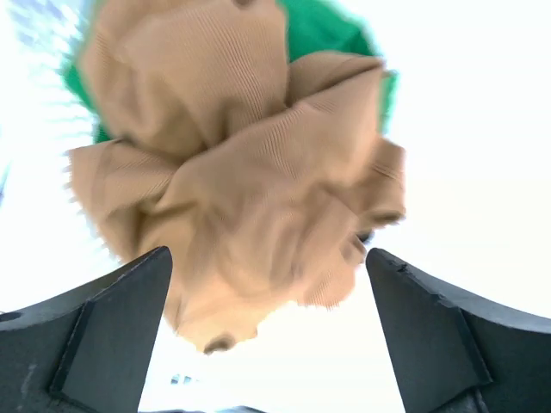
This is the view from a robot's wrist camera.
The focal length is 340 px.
The camera is separated from the point at [69, 267] by 13.5 inches.
The straight-line distance between the point at [520, 62] and the point at [235, 101] is 12.1 inches.
The point at [226, 82] has a depth from the camera of 6.4 inches.
